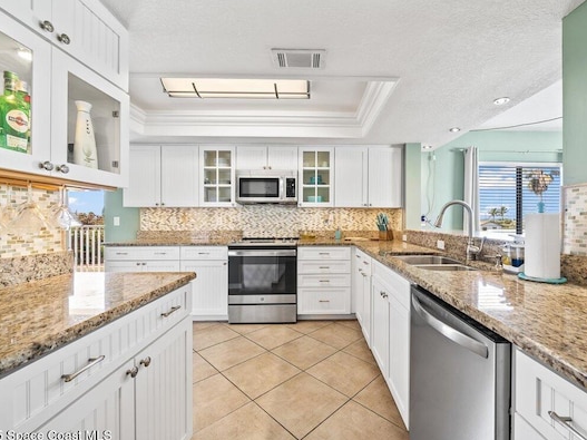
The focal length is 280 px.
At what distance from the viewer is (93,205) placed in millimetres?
4317

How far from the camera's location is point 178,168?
3679 millimetres

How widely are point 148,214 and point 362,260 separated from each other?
2.98 meters

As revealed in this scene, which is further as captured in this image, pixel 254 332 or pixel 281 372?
pixel 254 332

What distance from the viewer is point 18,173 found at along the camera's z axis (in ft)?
3.53

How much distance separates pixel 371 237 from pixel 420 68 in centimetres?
243

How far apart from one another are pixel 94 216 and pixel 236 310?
11.4 ft

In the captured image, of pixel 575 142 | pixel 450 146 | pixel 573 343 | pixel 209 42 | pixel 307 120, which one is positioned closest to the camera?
pixel 573 343

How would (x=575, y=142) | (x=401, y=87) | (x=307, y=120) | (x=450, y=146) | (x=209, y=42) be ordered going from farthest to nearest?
(x=450, y=146), (x=307, y=120), (x=401, y=87), (x=209, y=42), (x=575, y=142)

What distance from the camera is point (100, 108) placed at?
143 cm

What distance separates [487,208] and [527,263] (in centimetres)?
366

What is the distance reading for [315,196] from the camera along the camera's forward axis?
12.0 ft

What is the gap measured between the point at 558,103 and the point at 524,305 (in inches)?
138

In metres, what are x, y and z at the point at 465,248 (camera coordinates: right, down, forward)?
(1.29, 0.22, 1.96)

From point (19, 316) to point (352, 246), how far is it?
9.08ft

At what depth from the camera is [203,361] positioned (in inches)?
96.0

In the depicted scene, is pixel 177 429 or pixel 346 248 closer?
pixel 177 429

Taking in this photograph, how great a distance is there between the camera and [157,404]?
1.20 metres

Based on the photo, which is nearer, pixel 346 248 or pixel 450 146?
pixel 346 248

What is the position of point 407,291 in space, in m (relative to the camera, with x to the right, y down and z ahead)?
(0.64, 0.40, 1.49)

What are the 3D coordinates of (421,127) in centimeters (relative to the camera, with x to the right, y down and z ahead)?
(140, -101, 287)

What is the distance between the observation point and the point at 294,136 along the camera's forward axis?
10.7 ft

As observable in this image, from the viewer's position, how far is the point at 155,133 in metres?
3.33
